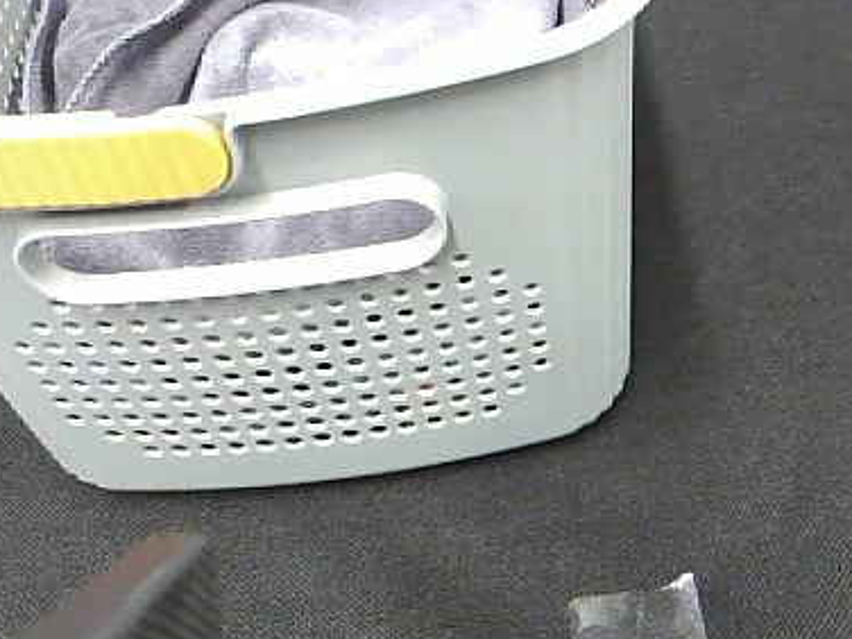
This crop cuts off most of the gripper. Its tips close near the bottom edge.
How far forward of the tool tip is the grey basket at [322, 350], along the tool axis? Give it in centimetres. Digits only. 23.9
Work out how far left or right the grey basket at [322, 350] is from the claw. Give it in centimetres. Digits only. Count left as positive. 6.8
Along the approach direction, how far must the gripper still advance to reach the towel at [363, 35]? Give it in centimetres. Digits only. 36.8
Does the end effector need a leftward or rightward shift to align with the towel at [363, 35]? left
